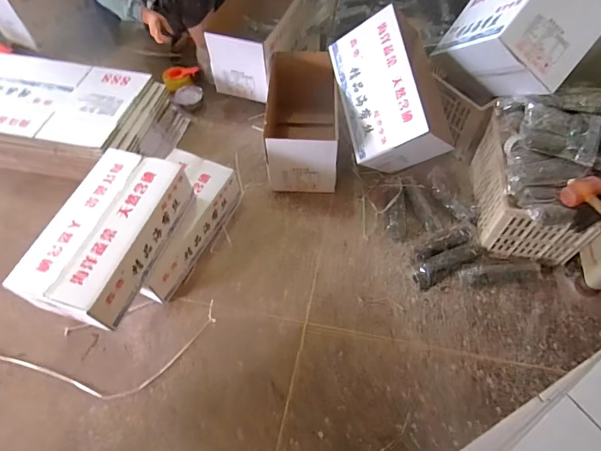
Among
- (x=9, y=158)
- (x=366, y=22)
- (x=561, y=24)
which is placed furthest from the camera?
(x=9, y=158)

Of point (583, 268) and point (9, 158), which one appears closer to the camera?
point (583, 268)

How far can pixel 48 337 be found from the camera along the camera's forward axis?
4.758 feet

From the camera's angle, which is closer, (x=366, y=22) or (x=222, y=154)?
(x=366, y=22)

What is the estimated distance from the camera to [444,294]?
1.513 m

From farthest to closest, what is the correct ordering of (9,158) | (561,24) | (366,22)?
(9,158) > (366,22) > (561,24)

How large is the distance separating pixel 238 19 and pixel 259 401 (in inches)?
76.64

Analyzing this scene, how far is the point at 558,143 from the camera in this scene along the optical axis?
4.352ft

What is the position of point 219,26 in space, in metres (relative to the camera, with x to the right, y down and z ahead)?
(-0.448, -1.111, 2.251)

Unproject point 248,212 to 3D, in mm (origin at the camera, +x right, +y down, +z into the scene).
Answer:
(-221, -54, 1722)

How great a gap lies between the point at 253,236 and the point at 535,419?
1172 millimetres

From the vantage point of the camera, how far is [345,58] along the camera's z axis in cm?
166.9

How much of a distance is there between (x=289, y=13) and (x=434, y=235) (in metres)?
1.174

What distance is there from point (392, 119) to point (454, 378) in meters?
0.969

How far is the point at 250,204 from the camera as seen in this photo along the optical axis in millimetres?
1747

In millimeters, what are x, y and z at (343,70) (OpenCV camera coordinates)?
(185, -654, 1670)

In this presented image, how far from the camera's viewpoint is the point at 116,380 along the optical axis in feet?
4.447

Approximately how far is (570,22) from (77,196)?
168.4 cm

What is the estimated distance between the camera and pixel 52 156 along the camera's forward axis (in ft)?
5.457

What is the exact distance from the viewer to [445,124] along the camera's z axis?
1.822 meters

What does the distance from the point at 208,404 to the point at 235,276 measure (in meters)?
0.455

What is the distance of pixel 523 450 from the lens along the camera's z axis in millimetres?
667

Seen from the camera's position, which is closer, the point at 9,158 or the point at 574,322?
the point at 574,322
